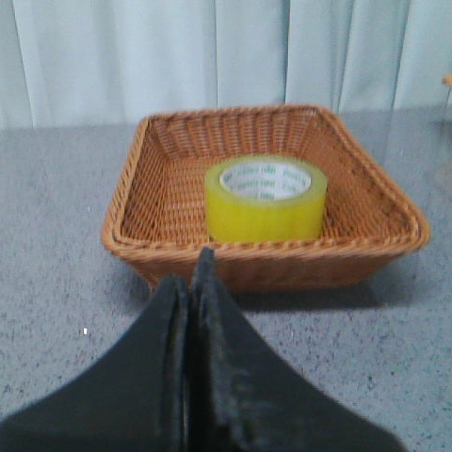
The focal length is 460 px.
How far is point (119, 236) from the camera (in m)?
0.34
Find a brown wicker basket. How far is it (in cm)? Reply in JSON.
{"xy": [154, 230], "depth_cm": 44.1}
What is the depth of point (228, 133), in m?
0.61
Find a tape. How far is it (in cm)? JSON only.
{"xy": [260, 209], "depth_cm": 37.4}
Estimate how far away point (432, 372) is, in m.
0.30
